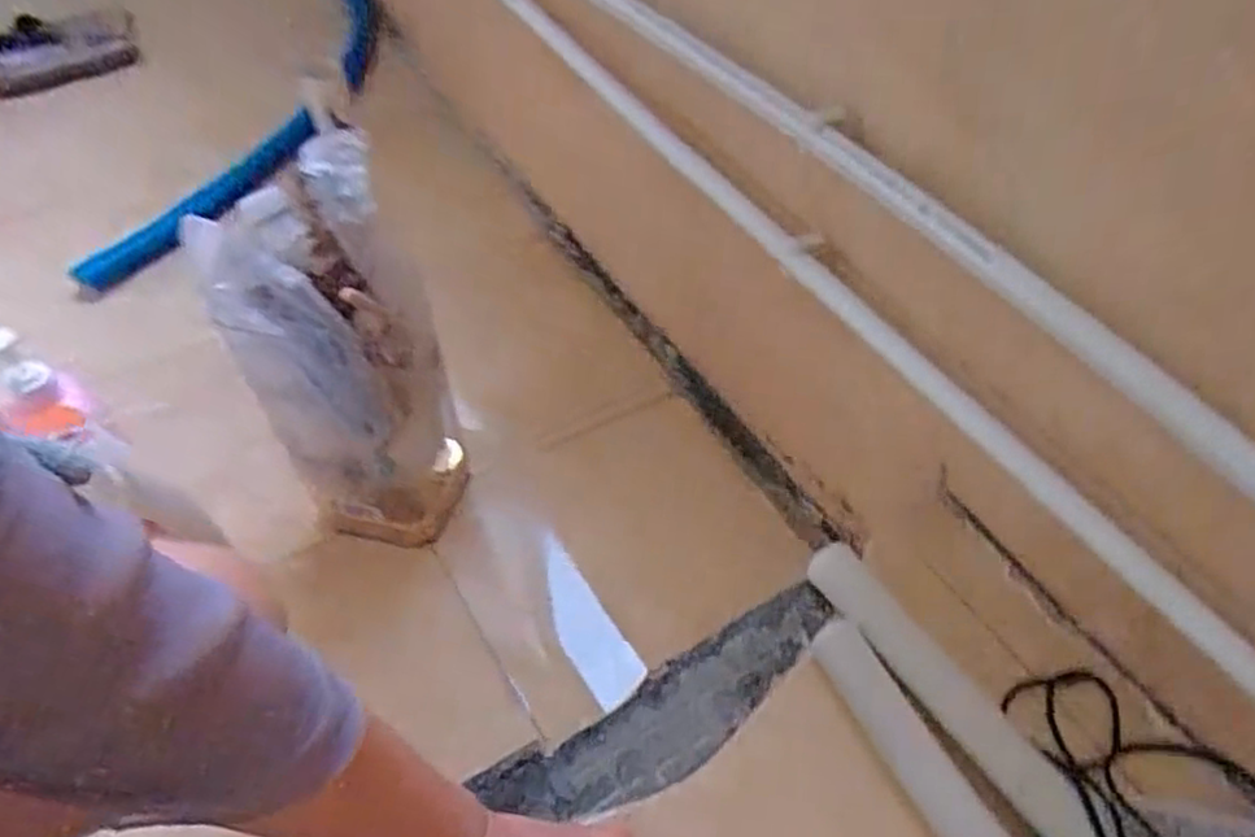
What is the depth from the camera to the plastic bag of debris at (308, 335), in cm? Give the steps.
Edge pixels: (284, 169), (431, 545)
Actual span across the line of sight ≈ 31.4 cm
Span in the image = √((431 − 284)² + (545 − 169)²) = 404 px
Focal length ≈ 870 px
Depth = focal length × actual span ÷ span in the image = 870 × 31.4 ÷ 404 = 67.6 cm
